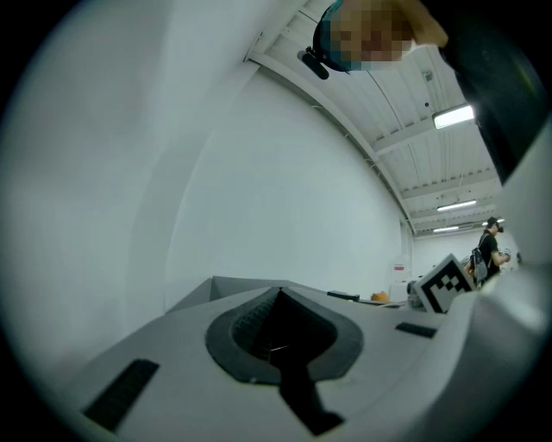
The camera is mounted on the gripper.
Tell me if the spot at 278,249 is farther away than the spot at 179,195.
yes
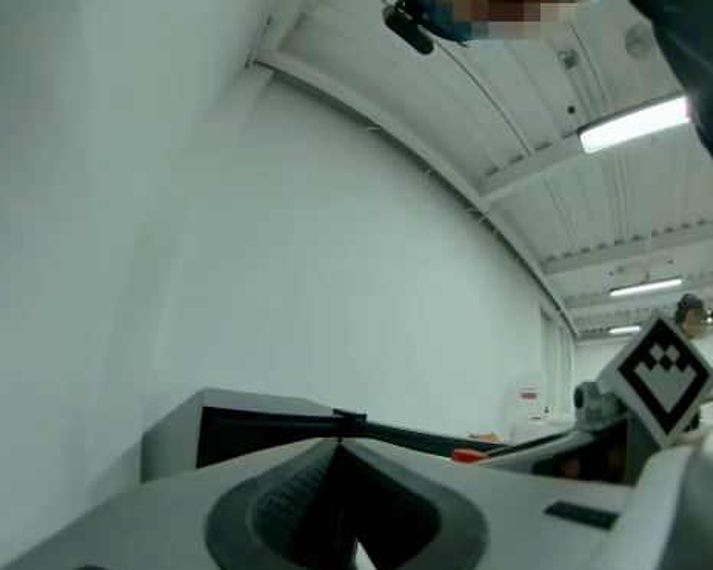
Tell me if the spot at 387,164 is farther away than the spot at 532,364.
no
